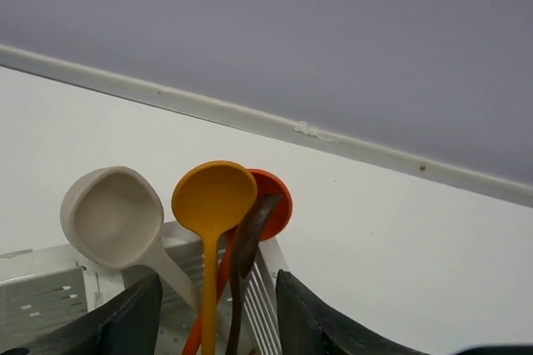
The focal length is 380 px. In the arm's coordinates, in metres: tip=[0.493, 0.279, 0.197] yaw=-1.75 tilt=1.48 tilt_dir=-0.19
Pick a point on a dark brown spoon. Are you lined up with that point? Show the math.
Dark brown spoon: at (247, 237)
Where the gripper would land if lowered vertically: (213, 343)
Gap right in the picture ≈ 0.015 m
Gap up in the picture ≈ 0.032 m
Picture right, in the arm's axes = (cos(yaw), sin(yaw)) = (cos(-1.75), sin(-1.75)) = (-0.178, -0.984)
Picture up, in the arm's axes = (-sin(yaw), cos(yaw)) = (0.984, -0.178)
Move = gap right × picture right + gap up × picture up = 0.015 × (-0.178, -0.984) + 0.032 × (0.984, -0.178) = (0.029, -0.020) m
Target = tip + move = (0.493, 0.279) + (0.029, -0.020) = (0.522, 0.259) m
Length of the move = √(0.029² + (-0.020)²) = 0.035 m
Lined up (within 0.02 m)? 0.035 ≥ 0.02, so no
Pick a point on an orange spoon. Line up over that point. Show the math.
Orange spoon: at (269, 184)
Where the gripper would land if lowered vertically: (213, 343)
Gap right in the picture ≈ 0.023 m
Gap up in the picture ≈ 0.051 m
Picture right, in the arm's axes = (cos(yaw), sin(yaw)) = (cos(-1.75), sin(-1.75)) = (-0.178, -0.984)
Picture up, in the arm's axes = (-sin(yaw), cos(yaw)) = (0.984, -0.178)
Move = gap right × picture right + gap up × picture up = 0.023 × (-0.178, -0.984) + 0.051 × (0.984, -0.178) = (0.046, -0.032) m
Target = tip + move = (0.493, 0.279) + (0.046, -0.032) = (0.539, 0.247) m
Length of the move = √(0.046² + (-0.032)²) = 0.056 m
Lined up before moving (within 0.02 m)? 0.056 ≥ 0.02, so no
